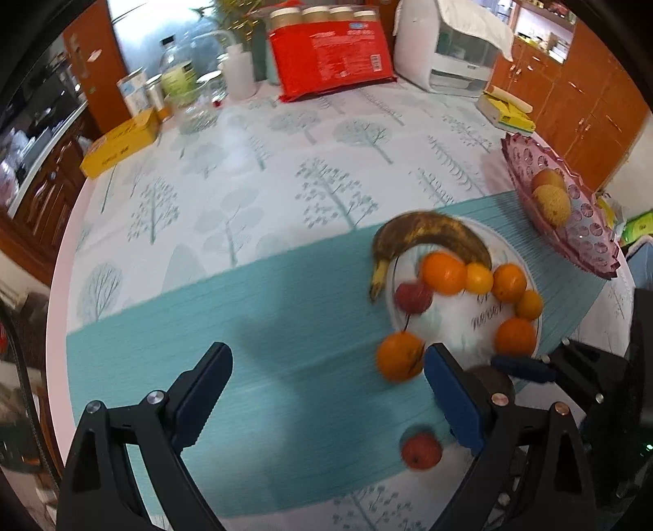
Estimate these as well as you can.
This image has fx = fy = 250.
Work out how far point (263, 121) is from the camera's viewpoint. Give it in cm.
I'd estimate 36.0 cm.
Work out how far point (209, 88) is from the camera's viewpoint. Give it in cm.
I'd estimate 32.0 cm.
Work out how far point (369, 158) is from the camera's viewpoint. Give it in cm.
I'd estimate 31.2 cm.
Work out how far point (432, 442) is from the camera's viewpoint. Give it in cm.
I'd estimate 14.5 cm.
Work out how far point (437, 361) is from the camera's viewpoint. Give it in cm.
I'd estimate 9.7 cm.
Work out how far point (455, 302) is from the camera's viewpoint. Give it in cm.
I'd estimate 22.4 cm.
